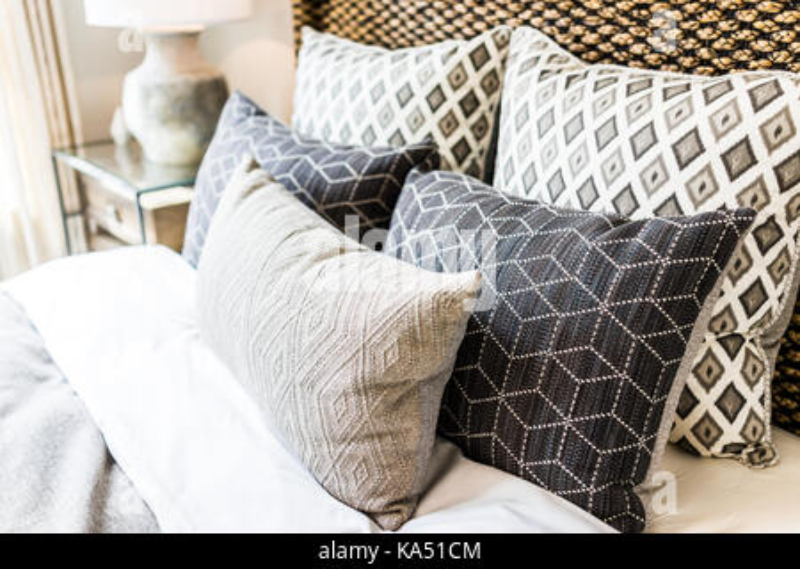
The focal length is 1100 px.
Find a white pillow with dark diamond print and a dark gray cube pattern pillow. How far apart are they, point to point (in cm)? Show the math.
White pillow with dark diamond print: at (402, 95), depth ≈ 222.2 cm
Dark gray cube pattern pillow: at (568, 331), depth ≈ 167.5 cm
Difference across the image ≈ 52.0 cm
Depth difference = 222.2 − 167.5 = 54.7 cm
Distance = √(difference across the image² + depth difference²) = √(52.0² + 54.7²) = 75.5 cm
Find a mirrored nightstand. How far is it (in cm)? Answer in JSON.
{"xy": [123, 198], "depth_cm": 277.8}
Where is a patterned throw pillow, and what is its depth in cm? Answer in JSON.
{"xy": [333, 342], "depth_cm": 166.5}
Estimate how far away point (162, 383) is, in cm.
188.3
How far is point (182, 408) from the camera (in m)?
1.83
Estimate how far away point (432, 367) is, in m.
1.65
